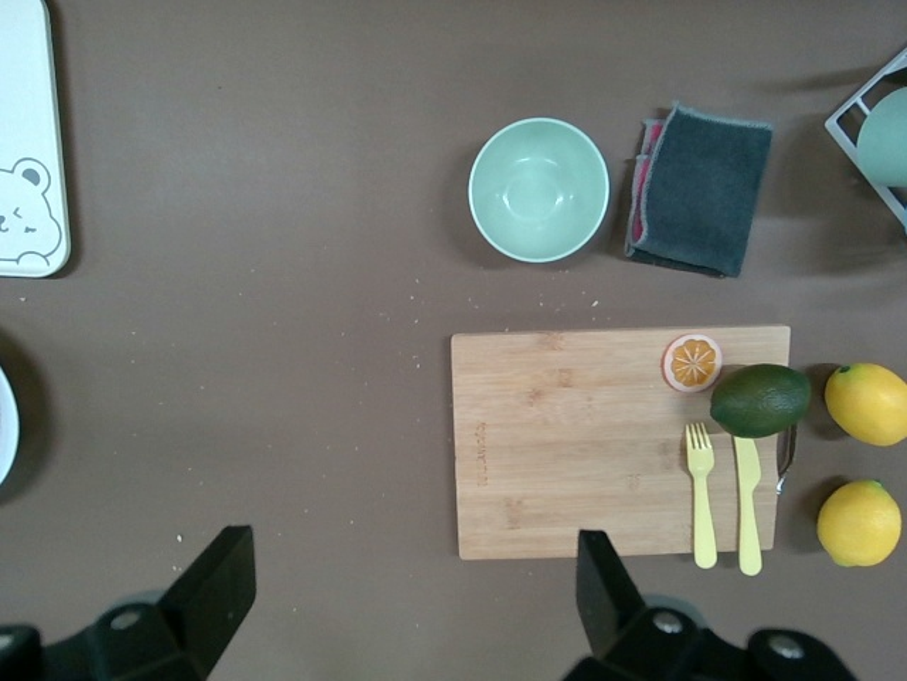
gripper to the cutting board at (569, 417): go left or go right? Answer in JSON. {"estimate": "right"}
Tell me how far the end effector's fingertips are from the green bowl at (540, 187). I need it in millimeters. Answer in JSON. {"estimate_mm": 402}
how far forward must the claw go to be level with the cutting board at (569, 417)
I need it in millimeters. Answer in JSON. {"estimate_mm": 373}
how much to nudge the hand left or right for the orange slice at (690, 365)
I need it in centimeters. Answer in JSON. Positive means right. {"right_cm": 23.9}
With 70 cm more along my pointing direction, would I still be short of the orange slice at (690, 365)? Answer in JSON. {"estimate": false}
